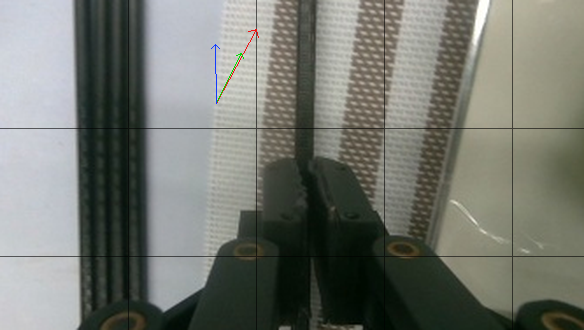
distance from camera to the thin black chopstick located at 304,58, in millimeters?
105
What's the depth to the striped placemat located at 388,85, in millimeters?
106
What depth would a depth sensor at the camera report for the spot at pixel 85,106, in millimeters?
109
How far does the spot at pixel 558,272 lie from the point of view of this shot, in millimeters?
111
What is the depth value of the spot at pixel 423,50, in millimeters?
105
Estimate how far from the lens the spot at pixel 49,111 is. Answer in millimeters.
112
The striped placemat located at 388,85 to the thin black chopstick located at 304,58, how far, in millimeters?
24
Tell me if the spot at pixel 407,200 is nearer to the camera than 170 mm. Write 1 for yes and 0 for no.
1
